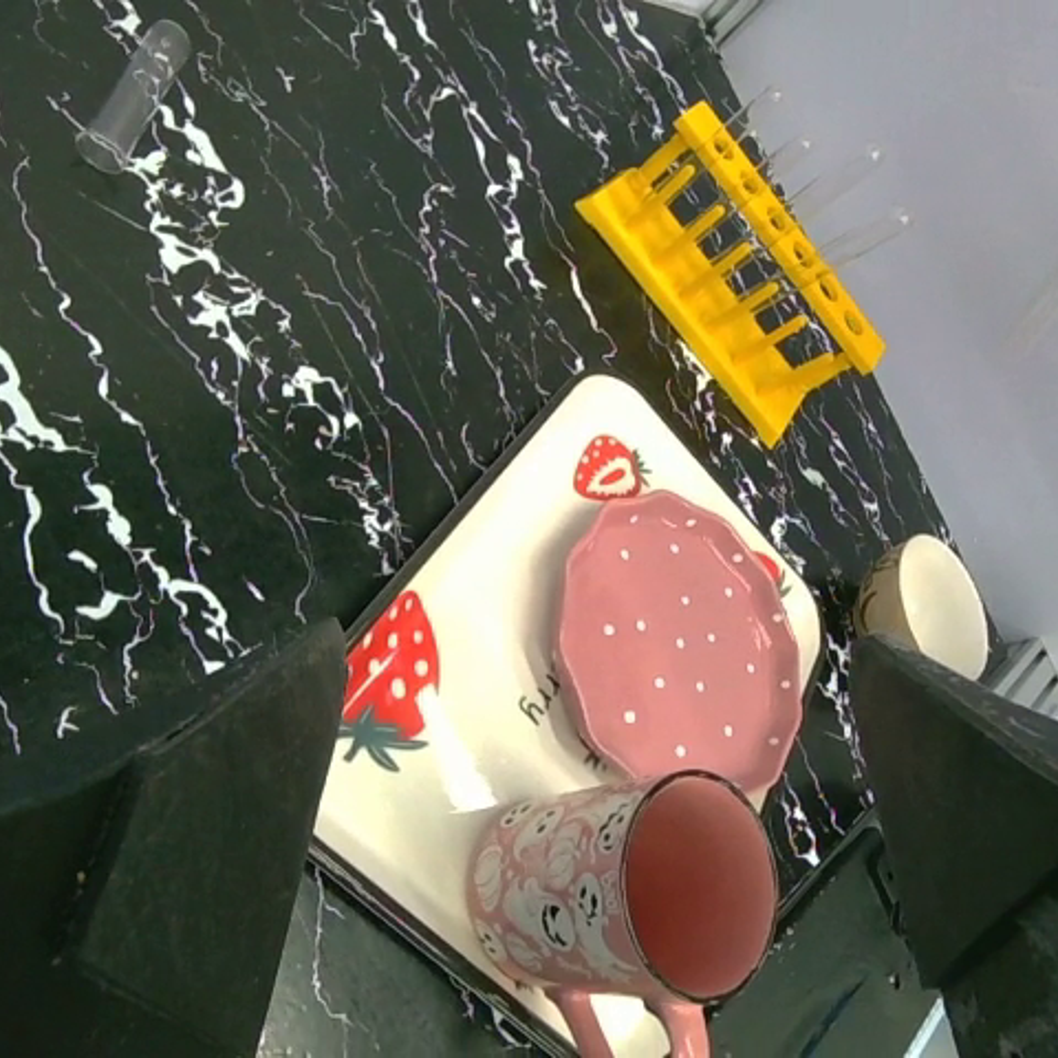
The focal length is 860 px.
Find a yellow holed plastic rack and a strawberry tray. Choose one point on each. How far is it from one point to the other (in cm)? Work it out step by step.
Yellow holed plastic rack: pixel (631, 210), depth ≈ 64.2 cm
Strawberry tray: pixel (455, 732), depth ≈ 42.4 cm
Gap across the image ≈ 35.3 cm
Depth gap = 64.2 - 42.4 = 21.8 cm
Total distance = √(gap across the image² + depth gap²) = √(35.3² + 21.8²) = 41.5 cm
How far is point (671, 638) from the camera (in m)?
0.527
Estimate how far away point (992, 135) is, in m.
0.786
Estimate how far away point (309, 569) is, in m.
0.408
